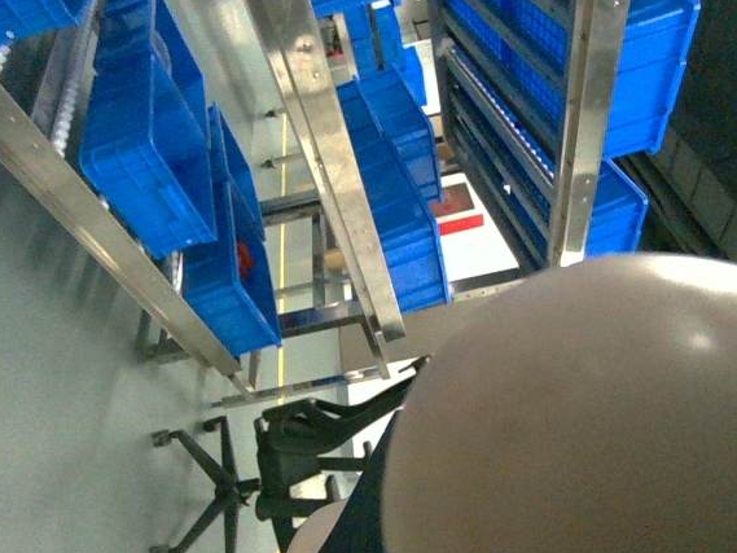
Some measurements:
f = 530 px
**Looking at this photo, what's the depth of point (600, 551)? Reply in plain English.**
Point (600, 551) is at a depth of 0.063 meters.

**3 meters: is point (555, 200) farther than that from the camera?**
Nope

**Who's farther from the camera here, point (503, 490) or point (566, 11)? Reply in plain English.**
Between point (503, 490) and point (566, 11), the more distant from the lens is point (566, 11).

**I'm checking: point (679, 299) further than 0.2 meters from the camera?**
Nope

**Would you say point (457, 485) lies more than 0.1 meters from where the camera is?**
Nope

**Tell me how far it is between point (503, 490) and point (457, 485). Reply in plain English.**
A straight line from point (503, 490) to point (457, 485) would be 0.007 meters long.

**How far off is point (555, 200) from point (679, 299)? Reply in plain English.**
The real-world distance between point (679, 299) and point (555, 200) is approximately 1.310 meters.

**How distant is point (577, 330) from point (600, 551)? Reply in plain English.**
Between point (600, 551) and point (577, 330), the distance is 0.030 meters.

